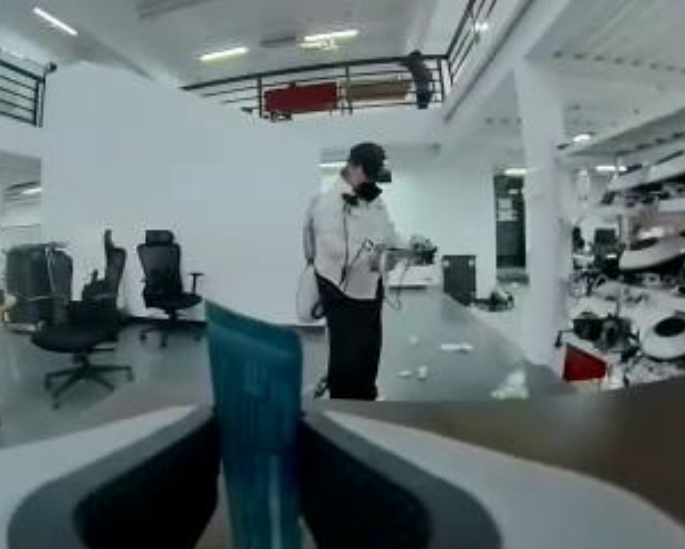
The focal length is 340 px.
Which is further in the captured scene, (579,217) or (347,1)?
(347,1)

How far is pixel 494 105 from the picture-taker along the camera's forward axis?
3.518 metres

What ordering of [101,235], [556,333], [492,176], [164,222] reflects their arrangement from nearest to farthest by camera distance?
[101,235]
[556,333]
[164,222]
[492,176]

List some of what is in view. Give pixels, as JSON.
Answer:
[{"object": "teal tube", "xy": [260, 440]}]

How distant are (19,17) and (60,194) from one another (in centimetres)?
395.9

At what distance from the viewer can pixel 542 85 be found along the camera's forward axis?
7.593 feet

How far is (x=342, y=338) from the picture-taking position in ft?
5.799

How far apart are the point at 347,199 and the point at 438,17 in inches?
233.18

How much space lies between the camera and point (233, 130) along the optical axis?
3358mm

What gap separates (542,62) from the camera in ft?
7.580

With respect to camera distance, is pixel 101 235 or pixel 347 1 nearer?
pixel 101 235

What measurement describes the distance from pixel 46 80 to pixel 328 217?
4710 mm

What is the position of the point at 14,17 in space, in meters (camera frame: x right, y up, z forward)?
(-5.380, 4.442, 3.246)

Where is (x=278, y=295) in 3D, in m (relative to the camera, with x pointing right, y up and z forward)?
(-0.658, -0.221, 3.571)

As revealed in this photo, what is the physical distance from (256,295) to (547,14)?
11.252ft

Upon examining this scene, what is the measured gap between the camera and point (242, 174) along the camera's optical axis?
11.205ft

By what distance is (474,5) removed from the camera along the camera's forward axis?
332.9 cm

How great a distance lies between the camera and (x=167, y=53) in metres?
6.358
